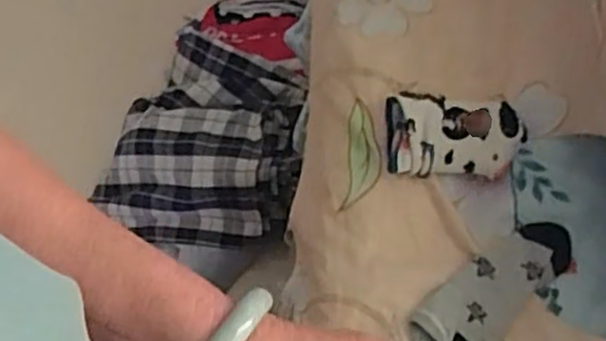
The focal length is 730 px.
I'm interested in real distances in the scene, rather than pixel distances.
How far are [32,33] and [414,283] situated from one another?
115.0cm

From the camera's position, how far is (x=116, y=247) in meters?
0.334

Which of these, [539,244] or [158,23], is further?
[158,23]

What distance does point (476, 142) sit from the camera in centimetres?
72.9

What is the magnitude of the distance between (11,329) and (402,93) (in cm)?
56.7

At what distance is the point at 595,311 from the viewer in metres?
0.706

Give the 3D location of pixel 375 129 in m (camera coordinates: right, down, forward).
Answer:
(0.076, -0.043, 0.761)

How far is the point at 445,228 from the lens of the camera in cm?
71.4

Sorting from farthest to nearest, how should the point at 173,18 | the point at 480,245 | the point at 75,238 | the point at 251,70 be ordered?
the point at 173,18 → the point at 251,70 → the point at 480,245 → the point at 75,238

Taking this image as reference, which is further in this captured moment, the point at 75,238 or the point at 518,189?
the point at 518,189

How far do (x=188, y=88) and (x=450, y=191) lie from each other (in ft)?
2.063

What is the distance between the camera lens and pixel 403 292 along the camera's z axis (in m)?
0.704

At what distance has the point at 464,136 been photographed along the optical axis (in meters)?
0.736

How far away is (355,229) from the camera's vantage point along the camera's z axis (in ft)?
2.436

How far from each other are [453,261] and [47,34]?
114.2cm

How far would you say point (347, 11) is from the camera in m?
0.824

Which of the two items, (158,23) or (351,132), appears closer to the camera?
(351,132)

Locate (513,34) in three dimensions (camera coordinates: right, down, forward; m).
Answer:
(0.221, -0.143, 0.760)

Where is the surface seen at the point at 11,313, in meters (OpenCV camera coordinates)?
(-0.097, 0.048, 0.245)

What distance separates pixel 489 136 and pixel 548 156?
0.257 feet

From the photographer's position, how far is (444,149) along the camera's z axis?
2.390 ft

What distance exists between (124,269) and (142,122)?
916mm

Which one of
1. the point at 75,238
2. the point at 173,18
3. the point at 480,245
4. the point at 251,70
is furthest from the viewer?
the point at 173,18
